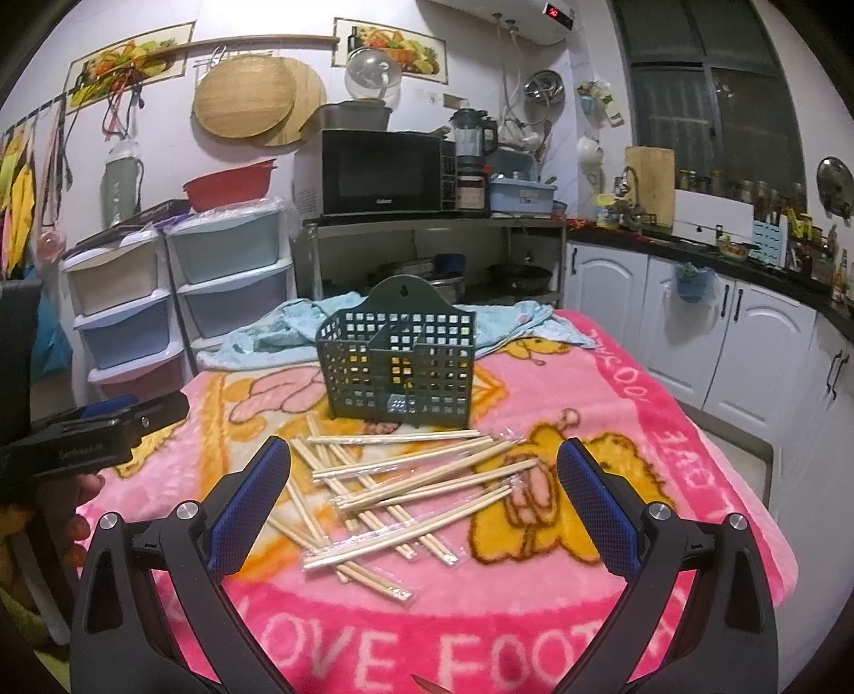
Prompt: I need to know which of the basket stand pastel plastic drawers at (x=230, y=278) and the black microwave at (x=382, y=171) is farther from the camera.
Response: The black microwave.

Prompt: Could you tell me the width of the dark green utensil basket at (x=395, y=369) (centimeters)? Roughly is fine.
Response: Approximately 18cm.

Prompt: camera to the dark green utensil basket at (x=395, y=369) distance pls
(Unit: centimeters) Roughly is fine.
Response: Approximately 37cm.

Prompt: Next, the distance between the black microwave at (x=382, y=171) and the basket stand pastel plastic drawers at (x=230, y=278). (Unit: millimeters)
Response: Approximately 520mm.

